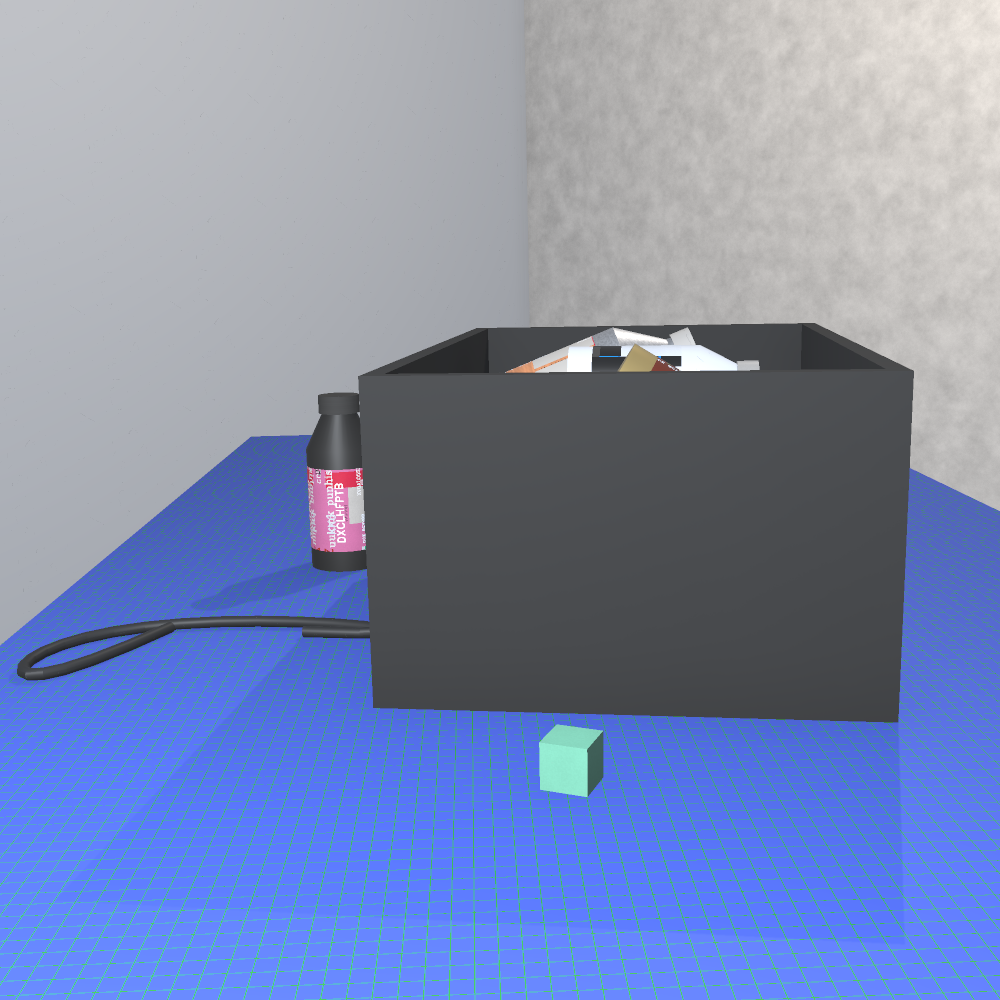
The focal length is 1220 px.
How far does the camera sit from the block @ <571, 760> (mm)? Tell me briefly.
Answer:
The block @ <571, 760> has a depth from the camera of 515 millimeters.
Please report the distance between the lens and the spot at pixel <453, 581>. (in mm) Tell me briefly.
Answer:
The estimated depth of the spot at pixel <453, 581> from the camera is 604 millimeters.
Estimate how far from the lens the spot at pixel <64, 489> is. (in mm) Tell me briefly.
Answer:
The spot at pixel <64, 489> sits 3101 millimeters from the camera.
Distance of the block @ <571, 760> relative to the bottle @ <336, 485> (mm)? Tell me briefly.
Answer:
The distance of the bottle @ <336, 485> from the block @ <571, 760> is about 415 millimeters.
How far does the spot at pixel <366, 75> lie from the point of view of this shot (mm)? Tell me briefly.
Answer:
Along the camera's viewing axis, the spot at pixel <366, 75> is 3535 millimeters out.
